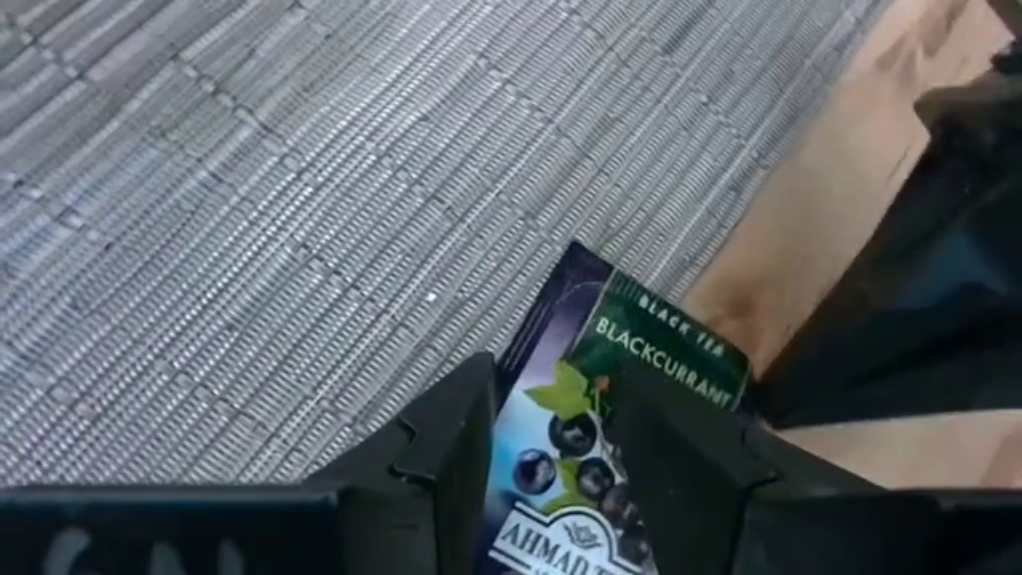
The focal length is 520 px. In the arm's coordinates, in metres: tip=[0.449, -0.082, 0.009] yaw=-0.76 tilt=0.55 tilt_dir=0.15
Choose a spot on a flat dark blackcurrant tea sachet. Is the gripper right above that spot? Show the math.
Flat dark blackcurrant tea sachet: at (594, 440)
Where the gripper would land: (562, 382)
Gap right in the image ≈ 0.005 m
Gap up in the image ≈ -0.011 m
Image right, in the arm's axes = (cos(yaw), sin(yaw)) = (cos(-0.76), sin(-0.76)) = (0.725, -0.689)
Image up, in the arm's axes = (-sin(yaw), cos(yaw)) = (0.689, 0.725)
Move = gap right × image right + gap up × image up = 0.005 × (0.725, -0.689) + (-0.011) × (0.689, 0.725) = (-0.004, -0.011) m
New position = tip + move = (0.449, -0.082) + (-0.004, -0.011) = (0.445, -0.093) m
Length of the move = √((-0.004)² + (-0.011)²) = 0.012 m
Lined up (within 0.02 m)? 0.012 < 0.02, so yes
